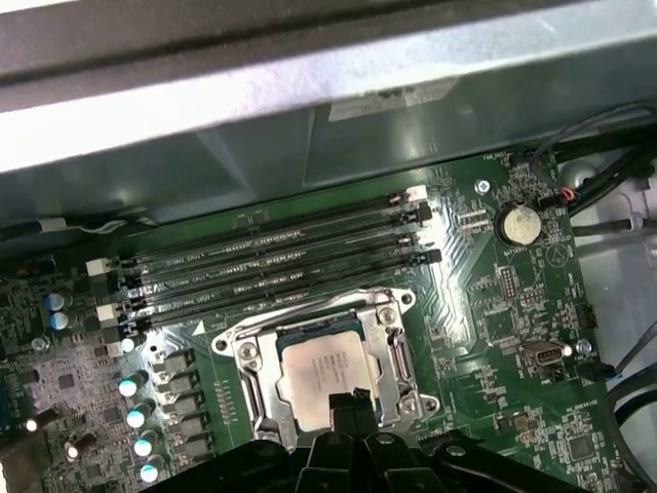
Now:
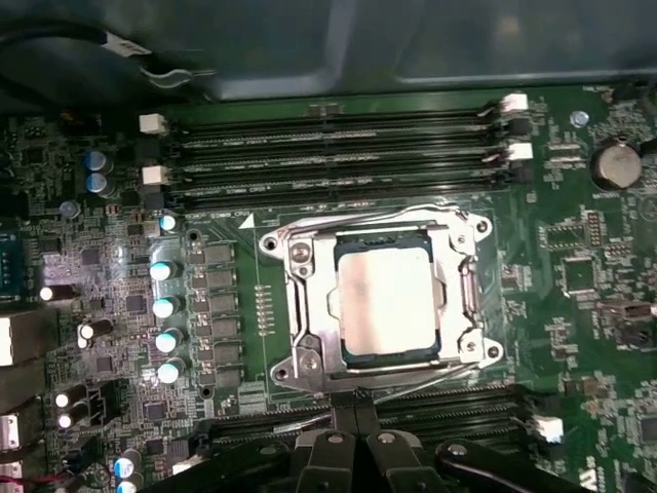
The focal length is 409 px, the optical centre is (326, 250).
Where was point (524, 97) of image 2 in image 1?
[423, 187]
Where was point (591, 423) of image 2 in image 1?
[526, 451]
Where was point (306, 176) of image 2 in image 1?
[244, 279]
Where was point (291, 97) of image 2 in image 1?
[220, 210]
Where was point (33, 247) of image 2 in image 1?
[14, 381]
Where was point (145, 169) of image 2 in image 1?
[98, 308]
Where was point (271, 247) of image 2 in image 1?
[222, 347]
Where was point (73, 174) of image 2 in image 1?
[38, 311]
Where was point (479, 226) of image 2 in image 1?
[405, 298]
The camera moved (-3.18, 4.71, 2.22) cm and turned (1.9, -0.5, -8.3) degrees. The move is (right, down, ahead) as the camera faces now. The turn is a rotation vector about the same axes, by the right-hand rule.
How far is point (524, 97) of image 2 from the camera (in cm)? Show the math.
In image 1: (423, 187)
Lens distortion: small
With the camera's turn undone = (423, 187) rotated by (-1.9, 0.5, 8.3) degrees = (433, 216)
Parallax in y = 216 - 97 = 119 px
Pixels from centre = 216 - 250 = -34 px
Depth = (focal length * move down - pixels from centre * move ahead) / parallax = (409 * 4.71 - (-34) * 2.22) / 119 = (1926.39 - (-75.48)) / 119 = 2001.87 / 119 = 16.8 cm
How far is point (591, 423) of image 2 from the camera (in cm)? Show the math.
In image 1: (526, 451)
Lens distortion: small
With the camera's turn undone = (526, 451) rotated by (-1.9, 0.5, 8.3) degrees = (501, 497)
Parallax in x = 501 - 591 = -90 px
Pixels from centre = 501 - 326 = 175 px
Depth = (focal length * move right - pixels from centre * move ahead) / parallax = (409 * (-3.18) - 175 * 2.22) / (-90) = (-1300.62 - 388.5) / (-90) = -1689.12 / (-90) = 18.8 cm
